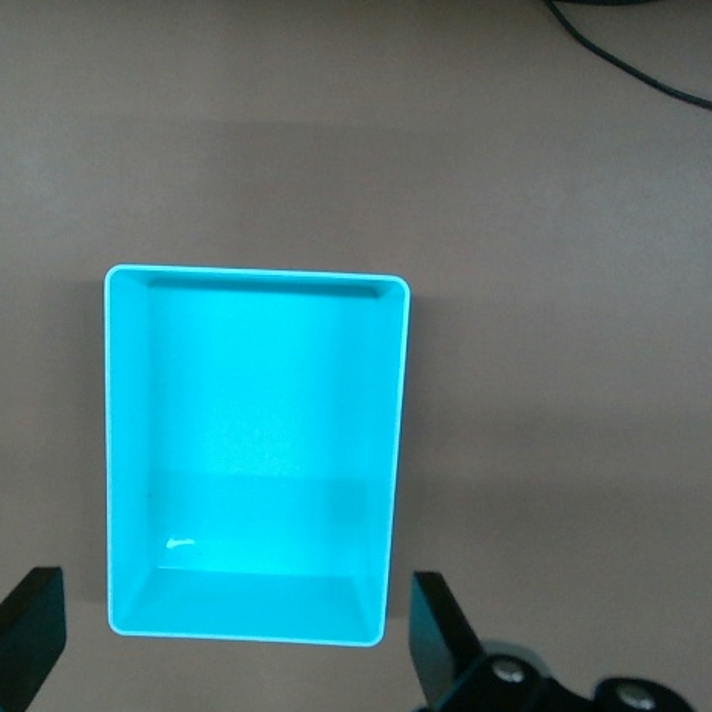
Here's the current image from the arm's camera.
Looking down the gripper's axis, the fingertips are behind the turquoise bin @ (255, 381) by 0.398 m.
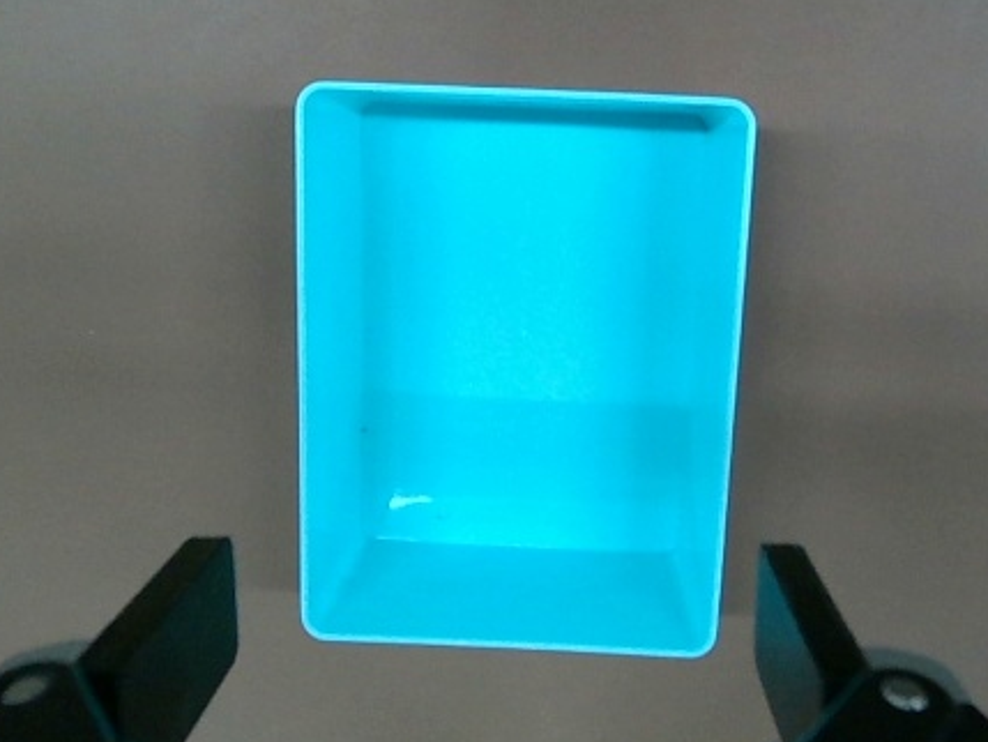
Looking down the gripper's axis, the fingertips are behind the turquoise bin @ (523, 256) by 0.398 m.
